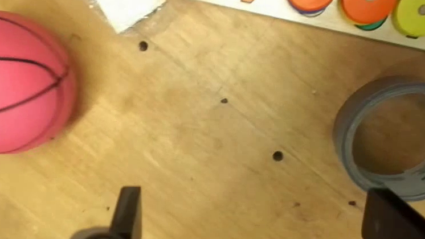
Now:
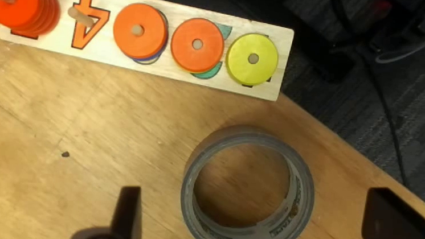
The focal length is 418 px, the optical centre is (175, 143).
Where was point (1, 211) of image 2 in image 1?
[164, 149]
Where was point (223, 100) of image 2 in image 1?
[383, 51]
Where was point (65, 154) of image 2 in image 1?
[224, 100]
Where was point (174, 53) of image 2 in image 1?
[344, 5]
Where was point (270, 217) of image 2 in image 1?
[419, 166]
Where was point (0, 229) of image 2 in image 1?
[162, 165]
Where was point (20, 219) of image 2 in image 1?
[180, 157]
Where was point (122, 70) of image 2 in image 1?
[285, 22]
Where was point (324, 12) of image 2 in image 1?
out of view
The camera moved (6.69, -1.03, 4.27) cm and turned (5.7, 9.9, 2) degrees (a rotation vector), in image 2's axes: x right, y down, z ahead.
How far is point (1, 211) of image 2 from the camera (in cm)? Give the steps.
In image 1: (164, 149)
Lens distortion: small
Corrected for the turn = (164, 149) rotated by (-5.7, -9.9, -2) degrees = (91, 193)
Disparity in x = 91 - 1 = 90 px
Pixels from centre = 91 - 175 = -84 px
Depth = (focal length * move right - pixels from centre * move ahead) / disparity = (418 * 6.69 - (-84) * 4.27) / 90 = (2796.42 - (-358.68)) / 90 = 3155.1 / 90 = 35.1 cm
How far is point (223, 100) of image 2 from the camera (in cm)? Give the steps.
In image 1: (383, 51)
Lens distortion: small
Corrected for the turn = (383, 51) rotated by (-5.7, -9.9, -2) degrees = (294, 93)
Disparity in x = 294 - 223 = 71 px
Pixels from centre = 294 - 175 = 119 px
Depth = (focal length * move right - pixels from centre * move ahead) / disparity = (418 * 6.69 - 119 * 4.27) / 71 = (2796.42 - 508.13) / 71 = 2288.29 / 71 = 32.2 cm
